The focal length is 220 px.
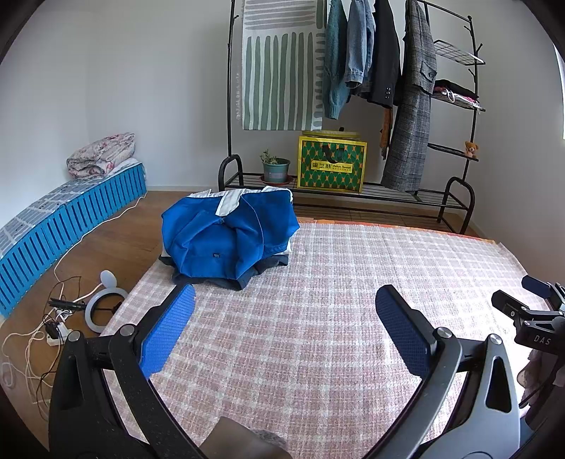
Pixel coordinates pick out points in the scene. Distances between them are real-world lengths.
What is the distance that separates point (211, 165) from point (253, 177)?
19.46 inches

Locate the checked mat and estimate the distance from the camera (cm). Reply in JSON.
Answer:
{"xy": [317, 299], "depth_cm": 38.8}

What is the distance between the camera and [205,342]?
1.023 feet

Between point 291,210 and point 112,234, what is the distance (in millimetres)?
1371

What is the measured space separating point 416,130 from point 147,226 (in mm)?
1656

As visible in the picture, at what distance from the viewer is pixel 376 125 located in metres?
1.130

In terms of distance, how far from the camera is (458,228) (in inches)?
48.31

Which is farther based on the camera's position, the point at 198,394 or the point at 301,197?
the point at 301,197

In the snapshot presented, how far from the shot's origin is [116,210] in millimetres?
1432

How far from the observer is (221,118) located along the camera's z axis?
4.638 feet

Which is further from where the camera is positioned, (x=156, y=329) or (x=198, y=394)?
(x=198, y=394)

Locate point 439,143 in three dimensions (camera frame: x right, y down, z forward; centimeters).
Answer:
(113.6, -58.5, 120.4)

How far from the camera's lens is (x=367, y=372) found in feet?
0.823

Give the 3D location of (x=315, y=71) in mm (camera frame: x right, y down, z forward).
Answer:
(158, -738, 857)

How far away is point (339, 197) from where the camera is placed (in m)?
1.507

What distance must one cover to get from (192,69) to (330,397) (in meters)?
1.874

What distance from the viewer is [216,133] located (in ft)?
4.852

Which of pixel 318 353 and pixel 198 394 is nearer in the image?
pixel 198 394
